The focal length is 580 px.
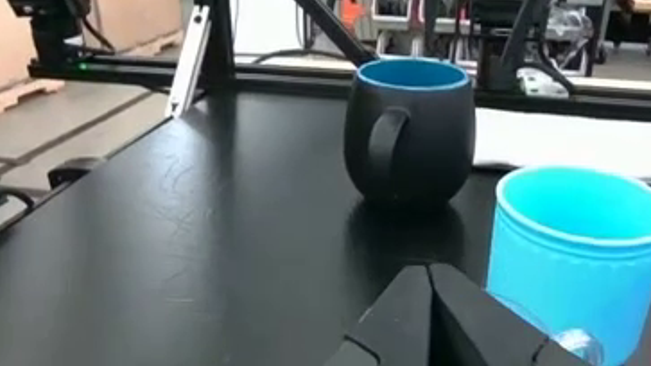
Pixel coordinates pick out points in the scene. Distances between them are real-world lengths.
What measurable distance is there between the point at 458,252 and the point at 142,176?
296mm

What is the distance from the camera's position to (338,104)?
2.346ft

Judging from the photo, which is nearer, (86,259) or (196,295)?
(196,295)

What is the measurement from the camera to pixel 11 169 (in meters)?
2.741

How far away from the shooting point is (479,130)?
603 mm

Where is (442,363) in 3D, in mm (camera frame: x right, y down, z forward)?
(17, 27, 85)

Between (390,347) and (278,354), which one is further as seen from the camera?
(278,354)

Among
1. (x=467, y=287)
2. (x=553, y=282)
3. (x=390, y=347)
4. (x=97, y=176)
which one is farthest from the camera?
(x=97, y=176)

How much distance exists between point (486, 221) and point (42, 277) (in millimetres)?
325

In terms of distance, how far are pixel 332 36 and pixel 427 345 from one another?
2.220ft

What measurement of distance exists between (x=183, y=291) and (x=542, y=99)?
48.8 cm

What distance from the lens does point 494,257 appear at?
0.976 feet

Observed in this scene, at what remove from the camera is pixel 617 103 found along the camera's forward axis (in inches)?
26.15

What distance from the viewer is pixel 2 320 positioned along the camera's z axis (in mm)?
359

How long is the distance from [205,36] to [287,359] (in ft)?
1.696

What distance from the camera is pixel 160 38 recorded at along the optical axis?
13.400ft

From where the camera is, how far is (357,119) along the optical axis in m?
0.434

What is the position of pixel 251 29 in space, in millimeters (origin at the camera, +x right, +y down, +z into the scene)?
(-443, -937, 3589)

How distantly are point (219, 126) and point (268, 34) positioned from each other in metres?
3.061

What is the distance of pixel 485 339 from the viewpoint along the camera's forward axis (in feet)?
0.236

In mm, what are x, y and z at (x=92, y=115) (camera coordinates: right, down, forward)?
(-1299, -376, 3339)

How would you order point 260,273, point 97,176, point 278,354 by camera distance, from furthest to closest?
point 97,176 > point 260,273 > point 278,354

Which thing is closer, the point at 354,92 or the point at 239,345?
the point at 239,345
